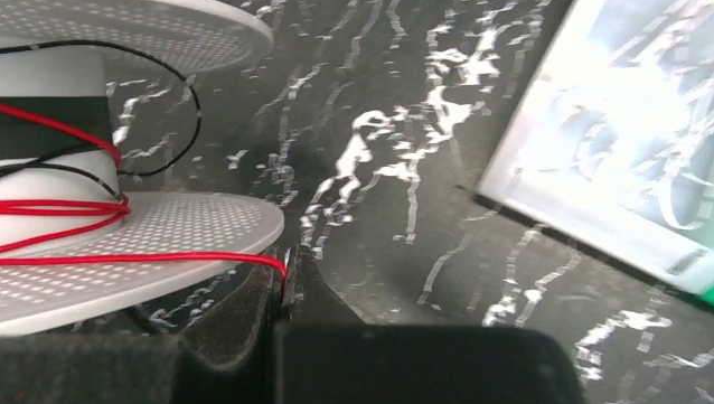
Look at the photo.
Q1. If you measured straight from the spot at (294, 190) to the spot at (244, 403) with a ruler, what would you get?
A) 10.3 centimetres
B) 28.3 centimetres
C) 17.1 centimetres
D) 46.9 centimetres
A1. B

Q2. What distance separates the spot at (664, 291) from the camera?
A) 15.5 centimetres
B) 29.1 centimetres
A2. B

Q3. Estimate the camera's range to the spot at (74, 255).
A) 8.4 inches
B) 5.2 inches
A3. B

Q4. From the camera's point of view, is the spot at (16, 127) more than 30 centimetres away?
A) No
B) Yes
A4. A

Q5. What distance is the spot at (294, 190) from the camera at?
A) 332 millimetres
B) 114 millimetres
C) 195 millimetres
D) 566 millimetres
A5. A

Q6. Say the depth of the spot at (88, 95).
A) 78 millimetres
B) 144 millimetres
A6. B

